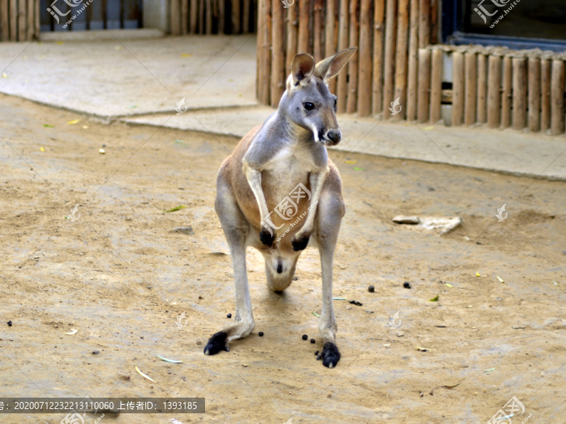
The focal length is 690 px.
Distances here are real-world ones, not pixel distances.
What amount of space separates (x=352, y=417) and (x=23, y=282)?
2.25 meters

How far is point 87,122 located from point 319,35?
3043mm

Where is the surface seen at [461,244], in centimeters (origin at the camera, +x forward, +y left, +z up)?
(575, -150, -27)

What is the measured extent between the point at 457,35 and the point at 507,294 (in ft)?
15.6

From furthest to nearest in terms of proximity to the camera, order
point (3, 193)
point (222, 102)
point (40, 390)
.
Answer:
1. point (222, 102)
2. point (3, 193)
3. point (40, 390)

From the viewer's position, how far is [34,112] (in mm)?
8324

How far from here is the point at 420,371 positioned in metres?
3.82

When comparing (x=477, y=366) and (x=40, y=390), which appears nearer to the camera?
(x=40, y=390)

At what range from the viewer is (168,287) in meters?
4.61

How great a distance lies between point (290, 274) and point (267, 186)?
0.75 meters

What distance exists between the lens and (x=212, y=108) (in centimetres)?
884

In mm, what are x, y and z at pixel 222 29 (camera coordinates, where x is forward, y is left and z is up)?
(14027, 1237, 3734)

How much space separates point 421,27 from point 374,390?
18.7 feet

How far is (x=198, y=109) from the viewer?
8729 millimetres

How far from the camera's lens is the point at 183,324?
4.20 meters

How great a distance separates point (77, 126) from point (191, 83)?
2472mm

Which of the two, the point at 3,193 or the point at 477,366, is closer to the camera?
the point at 477,366

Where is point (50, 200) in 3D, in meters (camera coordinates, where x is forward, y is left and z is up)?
(5.61, 1.89, 0.09)

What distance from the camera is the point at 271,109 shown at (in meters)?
8.98

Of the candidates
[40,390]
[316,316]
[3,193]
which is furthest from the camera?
[3,193]

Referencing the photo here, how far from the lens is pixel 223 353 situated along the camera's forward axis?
389cm

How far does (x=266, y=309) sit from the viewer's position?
4.56 m

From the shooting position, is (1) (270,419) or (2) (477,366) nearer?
(1) (270,419)
